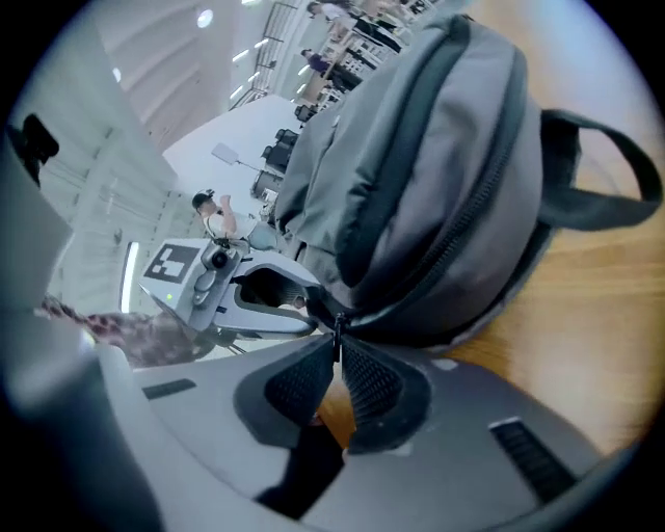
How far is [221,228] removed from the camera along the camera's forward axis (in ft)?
4.22

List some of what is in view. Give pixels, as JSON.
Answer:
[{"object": "zipper track", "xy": [468, 217]}]

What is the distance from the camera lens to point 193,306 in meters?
0.12

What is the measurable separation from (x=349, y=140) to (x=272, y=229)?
1.55 metres

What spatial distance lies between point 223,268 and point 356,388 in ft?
0.56

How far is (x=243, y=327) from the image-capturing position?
122 millimetres

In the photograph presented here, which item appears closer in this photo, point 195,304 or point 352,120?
point 195,304

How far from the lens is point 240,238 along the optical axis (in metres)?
1.39

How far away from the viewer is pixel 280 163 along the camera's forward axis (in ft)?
8.70

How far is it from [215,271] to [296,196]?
20.3 cm

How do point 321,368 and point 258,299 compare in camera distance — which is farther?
point 258,299

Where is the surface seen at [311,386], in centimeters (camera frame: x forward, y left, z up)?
(7.7, 1.5, -7.3)

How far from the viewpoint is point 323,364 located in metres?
0.09

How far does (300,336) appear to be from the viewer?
0.418 feet

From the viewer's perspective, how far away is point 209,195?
4.255 ft

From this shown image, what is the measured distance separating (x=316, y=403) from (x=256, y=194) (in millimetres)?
3278

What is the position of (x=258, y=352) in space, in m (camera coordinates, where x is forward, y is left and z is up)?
(0.068, 0.040, -0.046)

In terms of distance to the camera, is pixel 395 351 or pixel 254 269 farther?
pixel 254 269
